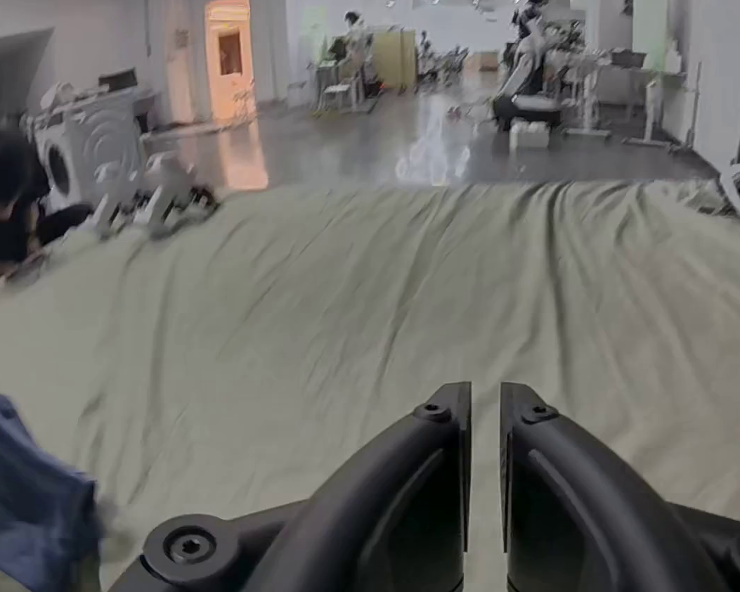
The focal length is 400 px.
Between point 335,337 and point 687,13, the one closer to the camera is point 335,337.
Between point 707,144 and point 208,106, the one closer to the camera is point 707,144.
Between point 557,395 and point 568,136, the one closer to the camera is point 557,395.
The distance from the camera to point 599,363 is 0.4 m.
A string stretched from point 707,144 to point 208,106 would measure 7.6 m.
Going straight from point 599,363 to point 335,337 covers 0.3 m.
